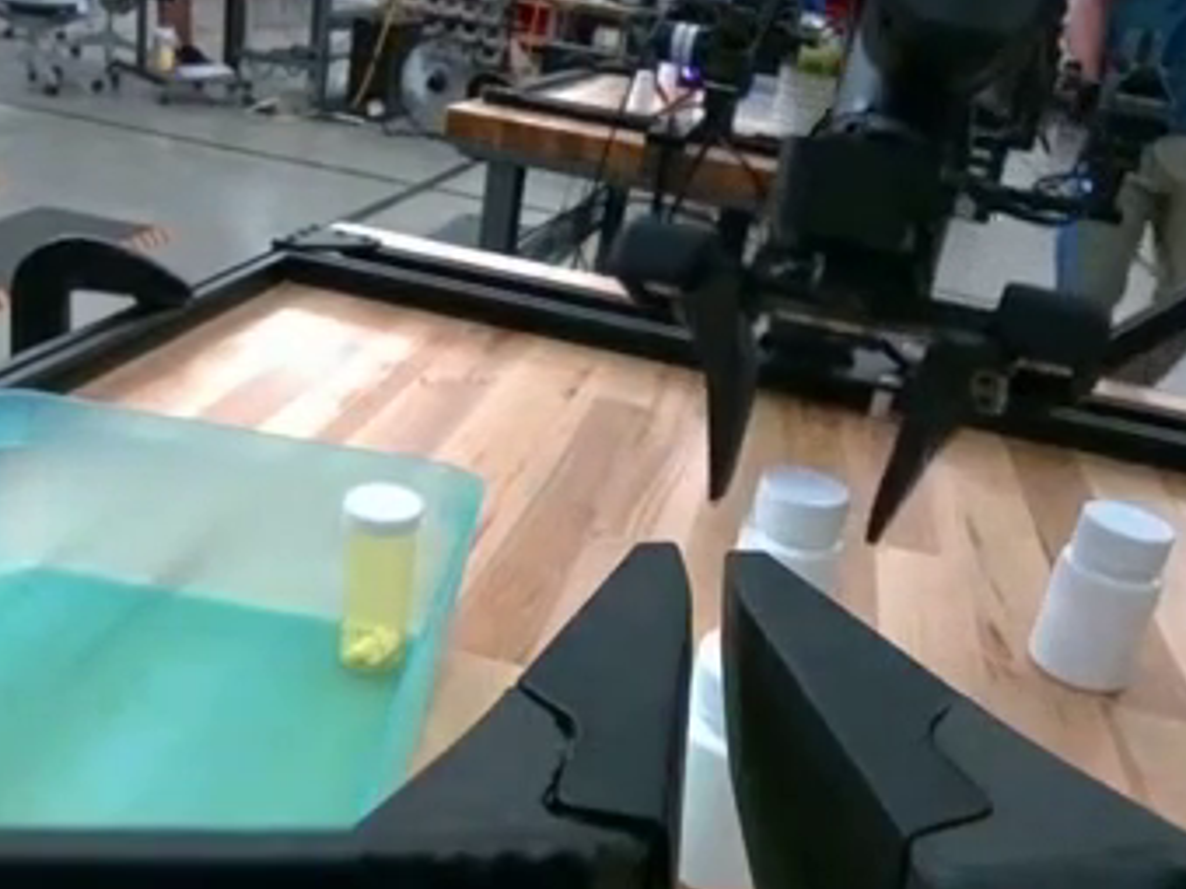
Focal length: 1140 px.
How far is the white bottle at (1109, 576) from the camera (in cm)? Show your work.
Physical size ≈ 7.9 cm
Opposite edges: (1074, 683), (1134, 504)
Apparent size = √((1134 − 1074)² + (683 − 504)²) = 189 px
Depth = focal length × physical size / apparent size = 1140 × 7.9 / 189 = 47.7 cm
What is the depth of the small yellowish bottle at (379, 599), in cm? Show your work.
Physical size ≈ 6.7 cm
Opposite edges: (378, 670), (383, 485)
Apparent size = √((383 − 378)² + (670 − 485)²) = 185 px
Depth = focal length × physical size / apparent size = 1140 × 6.7 / 185 = 41.3 cm
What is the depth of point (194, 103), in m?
5.458
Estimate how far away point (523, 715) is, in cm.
7.1
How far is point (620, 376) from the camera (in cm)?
73.2
